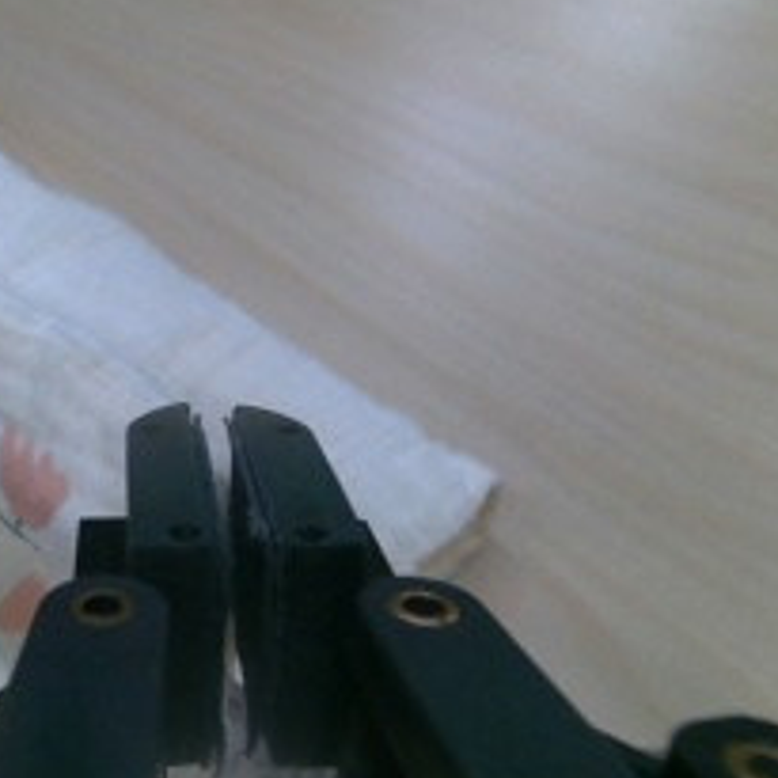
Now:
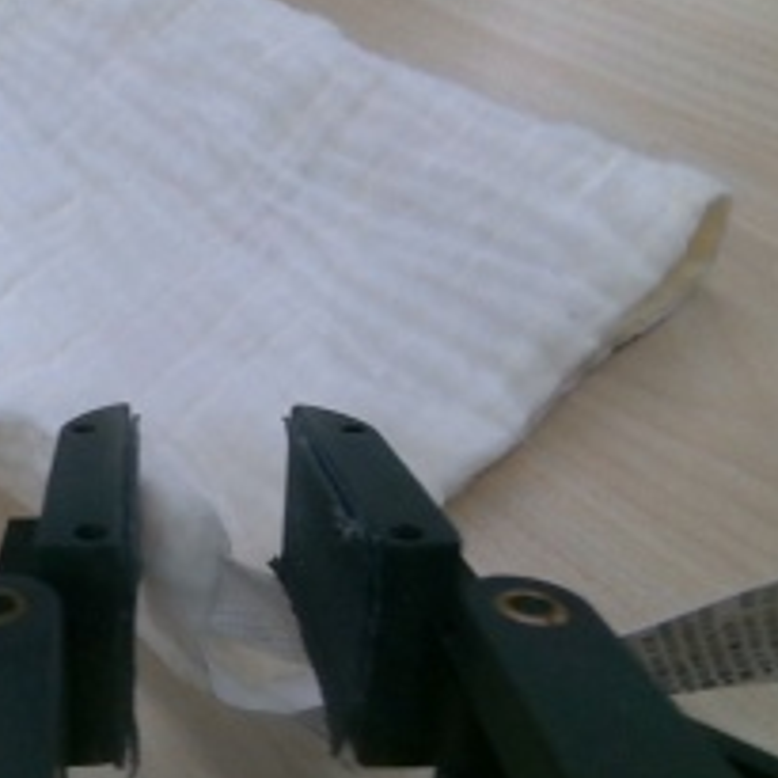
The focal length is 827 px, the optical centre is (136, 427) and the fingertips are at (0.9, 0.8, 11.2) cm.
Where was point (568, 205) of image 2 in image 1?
[398, 461]
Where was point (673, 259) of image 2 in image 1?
[470, 517]
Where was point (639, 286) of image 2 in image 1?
[447, 531]
